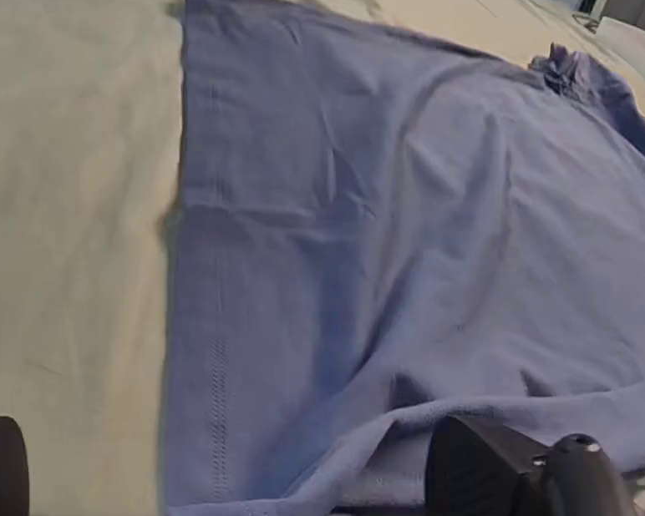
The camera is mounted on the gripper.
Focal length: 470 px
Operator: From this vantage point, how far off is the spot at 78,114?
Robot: Around 238 millimetres
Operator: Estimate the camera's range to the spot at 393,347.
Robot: Around 186 millimetres
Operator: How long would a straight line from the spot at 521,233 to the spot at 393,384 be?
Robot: Around 151 millimetres
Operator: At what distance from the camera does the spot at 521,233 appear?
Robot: Around 276 millimetres
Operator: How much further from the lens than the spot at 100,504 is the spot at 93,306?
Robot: Around 44 millimetres
